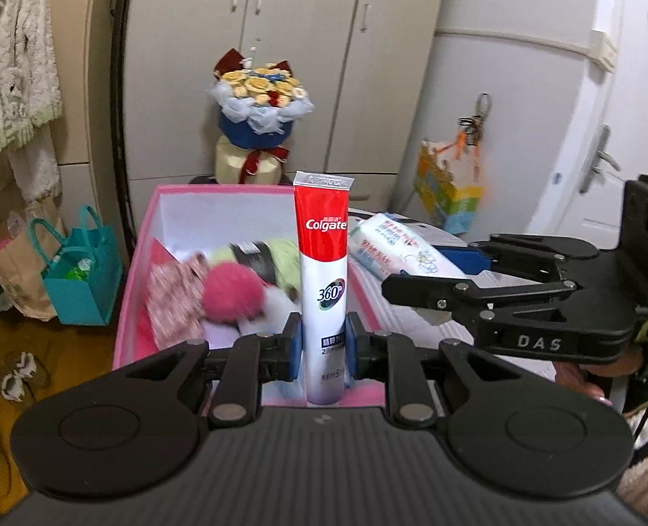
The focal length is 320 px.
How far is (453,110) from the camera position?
973 millimetres

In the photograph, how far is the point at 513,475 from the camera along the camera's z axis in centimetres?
3.8

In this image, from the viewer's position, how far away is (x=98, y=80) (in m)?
0.76

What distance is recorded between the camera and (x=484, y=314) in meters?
0.13

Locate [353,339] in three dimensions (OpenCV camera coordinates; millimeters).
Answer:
(12, 31, 125)

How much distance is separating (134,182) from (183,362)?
3.444 feet

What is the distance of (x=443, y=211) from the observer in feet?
3.03

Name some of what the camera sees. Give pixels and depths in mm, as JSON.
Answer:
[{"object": "patterned fabric", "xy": [176, 294], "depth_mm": 255}, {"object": "black label", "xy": [258, 260], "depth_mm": 345}, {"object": "pink fuzzy ball", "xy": [231, 296], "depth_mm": 277}, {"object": "wet-wipe pack", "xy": [396, 249], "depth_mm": 185}, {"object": "pink box", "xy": [146, 238], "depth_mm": 298}, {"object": "Colgate toothpaste tube", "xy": [324, 281], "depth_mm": 140}]

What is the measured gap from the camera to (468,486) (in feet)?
0.13

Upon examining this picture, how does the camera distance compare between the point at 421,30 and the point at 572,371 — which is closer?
the point at 572,371

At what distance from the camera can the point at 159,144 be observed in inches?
33.93

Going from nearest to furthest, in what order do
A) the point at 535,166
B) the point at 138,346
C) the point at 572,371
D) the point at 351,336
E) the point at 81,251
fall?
the point at 351,336 < the point at 572,371 < the point at 138,346 < the point at 535,166 < the point at 81,251

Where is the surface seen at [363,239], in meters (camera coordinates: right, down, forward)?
(0.023, -0.014, 0.187)

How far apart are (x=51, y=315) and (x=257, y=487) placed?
1.16 metres

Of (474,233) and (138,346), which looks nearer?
(138,346)

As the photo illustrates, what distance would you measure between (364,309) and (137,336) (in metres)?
0.20

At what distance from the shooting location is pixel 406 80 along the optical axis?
1.03m

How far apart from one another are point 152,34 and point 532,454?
1.05 metres
